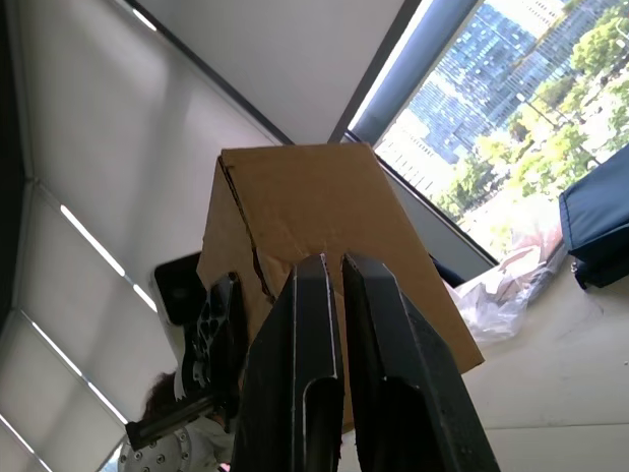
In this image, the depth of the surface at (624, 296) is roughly 38.4 cm.
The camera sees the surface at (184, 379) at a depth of 21.3 cm.
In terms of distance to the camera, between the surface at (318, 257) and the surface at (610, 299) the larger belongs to the surface at (610, 299).
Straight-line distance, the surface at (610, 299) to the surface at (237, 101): 100.6 cm.
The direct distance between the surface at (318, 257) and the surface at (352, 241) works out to 4.4 cm.
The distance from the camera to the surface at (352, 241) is 13.4 cm.
